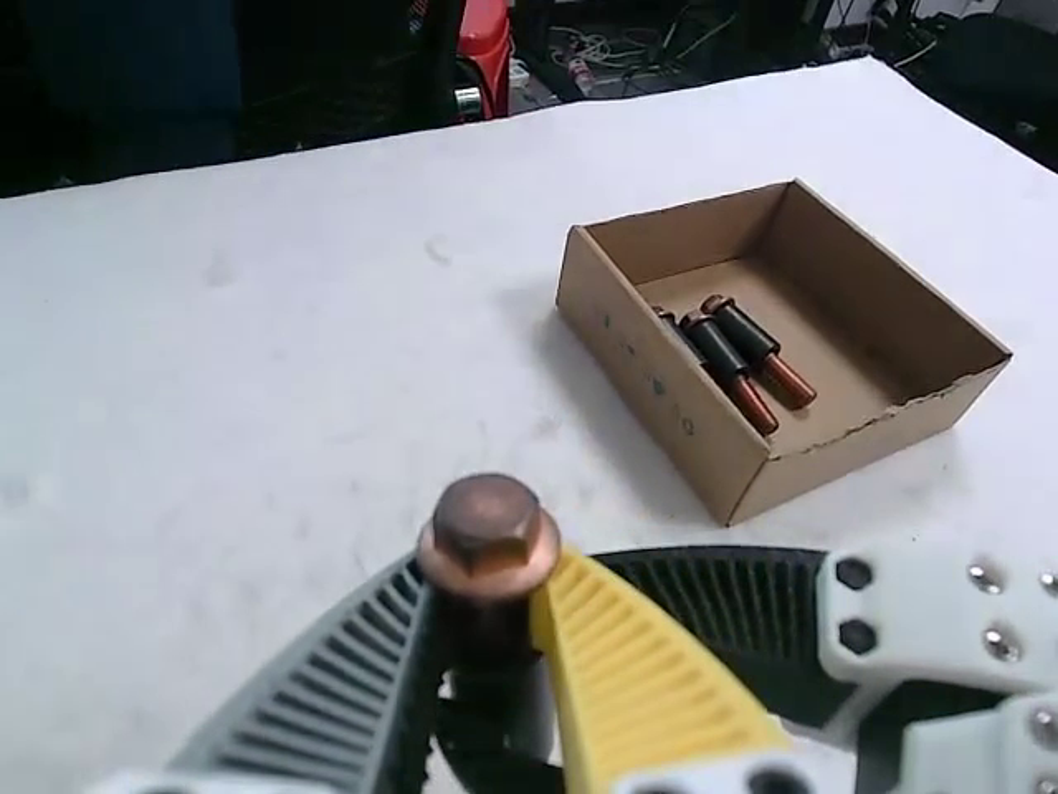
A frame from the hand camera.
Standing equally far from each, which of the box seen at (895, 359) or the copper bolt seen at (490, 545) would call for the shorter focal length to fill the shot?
the box

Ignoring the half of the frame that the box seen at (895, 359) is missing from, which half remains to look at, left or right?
right

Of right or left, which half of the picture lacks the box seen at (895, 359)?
left

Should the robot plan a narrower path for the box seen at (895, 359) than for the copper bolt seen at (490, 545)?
no

